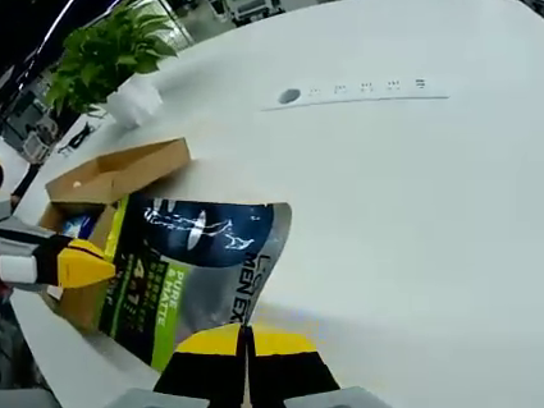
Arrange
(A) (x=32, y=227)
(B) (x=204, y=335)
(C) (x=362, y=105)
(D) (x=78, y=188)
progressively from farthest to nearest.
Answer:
1. (D) (x=78, y=188)
2. (C) (x=362, y=105)
3. (A) (x=32, y=227)
4. (B) (x=204, y=335)

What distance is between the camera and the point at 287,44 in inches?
22.65

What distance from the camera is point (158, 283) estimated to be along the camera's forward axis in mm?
155

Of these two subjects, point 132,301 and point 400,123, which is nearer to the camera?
point 132,301

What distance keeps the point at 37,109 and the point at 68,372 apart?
22.233 feet

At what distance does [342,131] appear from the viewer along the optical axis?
0.330m

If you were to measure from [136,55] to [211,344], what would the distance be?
663 millimetres

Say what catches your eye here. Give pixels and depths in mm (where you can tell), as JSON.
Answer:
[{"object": "box", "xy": [119, 172]}, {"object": "potted plant", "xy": [110, 51], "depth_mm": 486}, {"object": "pouch", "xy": [187, 269], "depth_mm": 149}]

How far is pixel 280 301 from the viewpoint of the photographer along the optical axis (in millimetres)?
235

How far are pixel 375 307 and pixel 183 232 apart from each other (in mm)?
161

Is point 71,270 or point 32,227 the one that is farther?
point 32,227

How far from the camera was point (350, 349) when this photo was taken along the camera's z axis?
0.187m

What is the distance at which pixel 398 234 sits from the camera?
0.743ft

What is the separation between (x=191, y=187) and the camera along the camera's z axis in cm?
38.6

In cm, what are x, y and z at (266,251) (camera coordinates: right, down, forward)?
(-0.2, 2.4, 13.7)

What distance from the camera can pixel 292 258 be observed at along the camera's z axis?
0.840 feet

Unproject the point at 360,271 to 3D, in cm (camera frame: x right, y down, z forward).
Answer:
(7.8, 5.9, 22.3)

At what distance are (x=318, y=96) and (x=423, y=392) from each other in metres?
0.398
